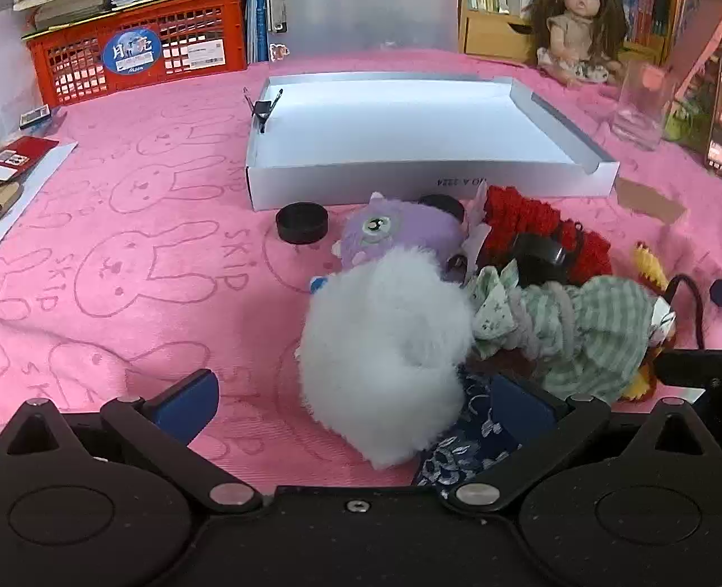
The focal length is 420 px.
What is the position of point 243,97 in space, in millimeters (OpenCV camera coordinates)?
(-148, -247, 475)

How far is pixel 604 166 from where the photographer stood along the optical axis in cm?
29.2

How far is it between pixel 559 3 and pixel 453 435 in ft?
2.45

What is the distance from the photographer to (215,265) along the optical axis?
24.9 cm

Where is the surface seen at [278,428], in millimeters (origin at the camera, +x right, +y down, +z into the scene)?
(-37, 61, 181)

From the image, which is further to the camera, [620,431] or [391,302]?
[391,302]

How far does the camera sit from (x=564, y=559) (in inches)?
1.72

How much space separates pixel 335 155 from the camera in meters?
0.34

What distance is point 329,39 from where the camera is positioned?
1.936 ft

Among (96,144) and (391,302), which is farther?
(96,144)

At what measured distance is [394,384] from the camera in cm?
15.8

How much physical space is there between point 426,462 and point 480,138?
327 mm

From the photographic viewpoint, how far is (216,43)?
54.7 centimetres

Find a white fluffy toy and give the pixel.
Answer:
[387,355]

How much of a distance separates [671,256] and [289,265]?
0.29 meters

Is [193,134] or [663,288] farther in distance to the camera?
[193,134]

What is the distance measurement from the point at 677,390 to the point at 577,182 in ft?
0.60

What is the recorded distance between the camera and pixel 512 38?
2.057 ft
